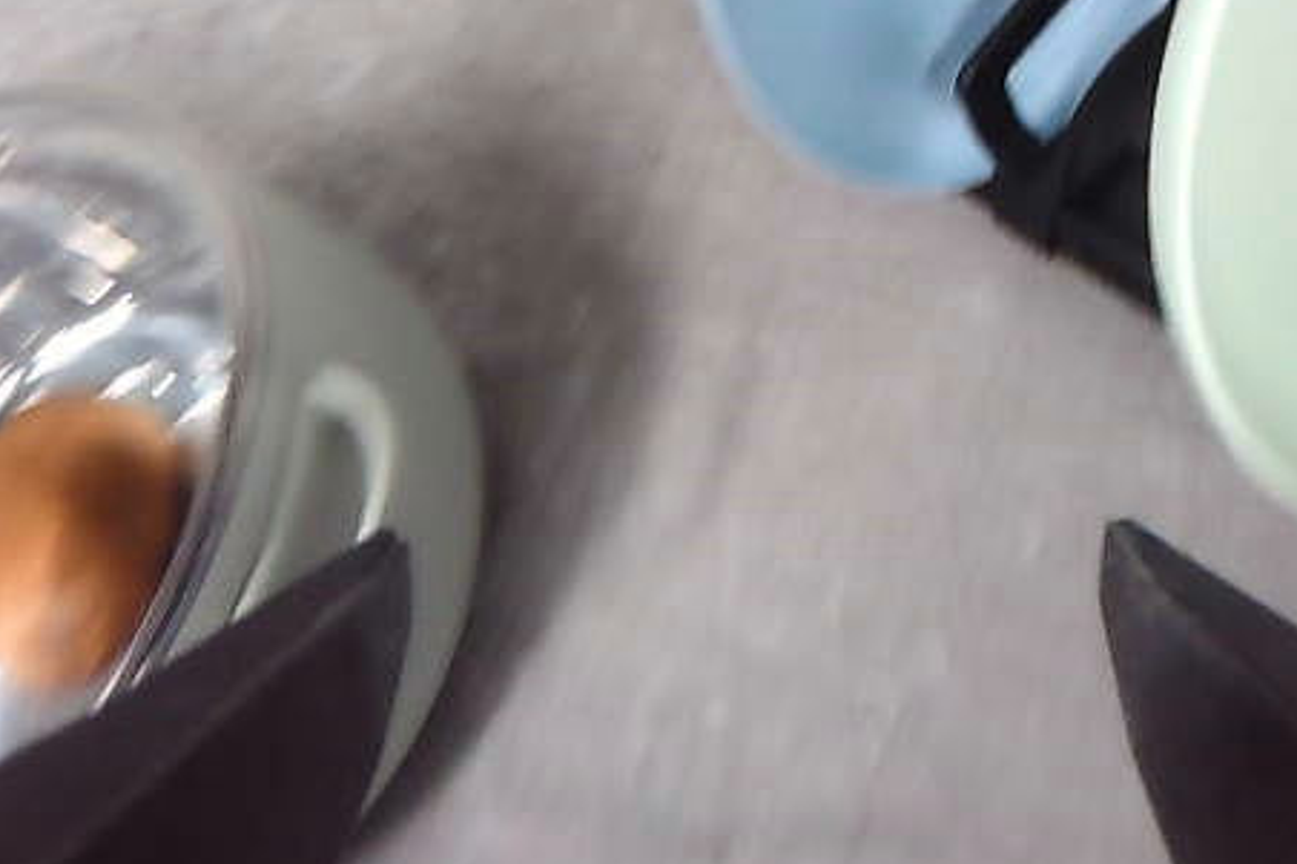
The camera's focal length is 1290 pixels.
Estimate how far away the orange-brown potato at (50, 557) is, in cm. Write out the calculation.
Real span ≈ 8.5 cm
Edges: (7, 672), (109, 400)
Span in pixels = √((109 - 7)² + (672 - 400)²) = 290 px
Distance from the camera = focal length · real span / span in pixels = 1290 · 8.5 / 290 = 37.8 cm
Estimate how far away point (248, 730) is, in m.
0.09
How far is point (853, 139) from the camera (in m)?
0.39
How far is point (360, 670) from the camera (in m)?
0.11
